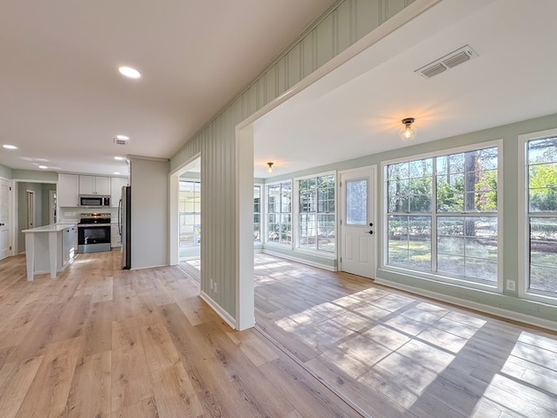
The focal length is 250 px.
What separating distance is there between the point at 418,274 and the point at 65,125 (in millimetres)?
5724

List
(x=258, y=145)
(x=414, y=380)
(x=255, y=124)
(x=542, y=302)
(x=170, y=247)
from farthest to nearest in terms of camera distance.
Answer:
(x=170, y=247), (x=258, y=145), (x=542, y=302), (x=255, y=124), (x=414, y=380)

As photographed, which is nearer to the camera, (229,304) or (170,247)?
(229,304)

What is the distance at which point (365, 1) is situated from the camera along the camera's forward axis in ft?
4.20

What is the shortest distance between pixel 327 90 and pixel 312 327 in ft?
7.77

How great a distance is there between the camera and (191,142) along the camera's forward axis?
13.8 ft

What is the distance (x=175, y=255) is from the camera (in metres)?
5.71

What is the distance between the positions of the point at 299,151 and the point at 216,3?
322cm

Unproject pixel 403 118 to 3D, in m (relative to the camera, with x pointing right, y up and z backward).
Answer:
(1.50, 1.08, -2.95)

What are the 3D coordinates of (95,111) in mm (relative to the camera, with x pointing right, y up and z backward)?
(-2202, 1168, -2957)

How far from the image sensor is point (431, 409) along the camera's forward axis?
162 cm

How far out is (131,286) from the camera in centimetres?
415

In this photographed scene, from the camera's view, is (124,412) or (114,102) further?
(114,102)

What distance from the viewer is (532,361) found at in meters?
2.13

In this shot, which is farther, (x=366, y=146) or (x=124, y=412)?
(x=366, y=146)

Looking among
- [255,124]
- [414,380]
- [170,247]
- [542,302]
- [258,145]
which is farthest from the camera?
[170,247]

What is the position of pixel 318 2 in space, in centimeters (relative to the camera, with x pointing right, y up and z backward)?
(23, 122, -146)

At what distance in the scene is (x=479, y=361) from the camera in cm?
213

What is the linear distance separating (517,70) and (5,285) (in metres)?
7.31

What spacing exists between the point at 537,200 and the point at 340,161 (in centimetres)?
317

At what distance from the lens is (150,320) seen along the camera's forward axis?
2877 mm

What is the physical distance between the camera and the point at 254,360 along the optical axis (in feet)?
6.96

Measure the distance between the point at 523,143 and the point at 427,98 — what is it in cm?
166
